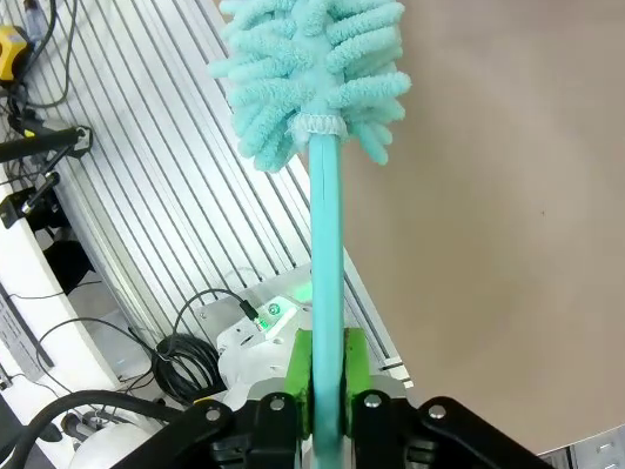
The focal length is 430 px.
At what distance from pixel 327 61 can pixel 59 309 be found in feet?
2.28

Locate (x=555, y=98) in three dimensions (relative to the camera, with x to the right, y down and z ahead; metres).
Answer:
(0.201, -0.111, 0.297)

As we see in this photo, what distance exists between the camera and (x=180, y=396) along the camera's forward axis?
0.72 meters

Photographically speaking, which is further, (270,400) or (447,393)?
(447,393)

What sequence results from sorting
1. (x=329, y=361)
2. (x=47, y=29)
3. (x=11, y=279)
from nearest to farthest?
(x=329, y=361) → (x=47, y=29) → (x=11, y=279)

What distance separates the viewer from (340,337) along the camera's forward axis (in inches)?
4.74

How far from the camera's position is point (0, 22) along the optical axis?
59.9 cm

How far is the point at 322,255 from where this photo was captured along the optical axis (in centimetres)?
12.1

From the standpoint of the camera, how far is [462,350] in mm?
396

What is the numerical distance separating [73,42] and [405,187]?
1.910ft

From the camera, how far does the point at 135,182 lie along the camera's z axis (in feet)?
2.04

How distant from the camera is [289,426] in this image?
9.5cm

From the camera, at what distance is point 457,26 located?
0.30m

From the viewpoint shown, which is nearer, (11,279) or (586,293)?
(586,293)

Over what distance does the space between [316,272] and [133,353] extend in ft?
2.44

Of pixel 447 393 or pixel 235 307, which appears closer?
pixel 447 393

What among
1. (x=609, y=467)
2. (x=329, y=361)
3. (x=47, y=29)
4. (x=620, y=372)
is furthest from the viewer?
(x=609, y=467)

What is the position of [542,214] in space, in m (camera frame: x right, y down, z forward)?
(0.200, -0.017, 0.331)

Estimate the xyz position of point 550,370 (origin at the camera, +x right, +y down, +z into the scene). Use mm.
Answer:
(246, 141, 374)

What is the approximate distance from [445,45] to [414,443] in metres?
0.31

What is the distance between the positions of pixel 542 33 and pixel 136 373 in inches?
32.47

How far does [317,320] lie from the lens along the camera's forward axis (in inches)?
4.72

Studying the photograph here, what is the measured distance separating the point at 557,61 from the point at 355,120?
0.27 meters
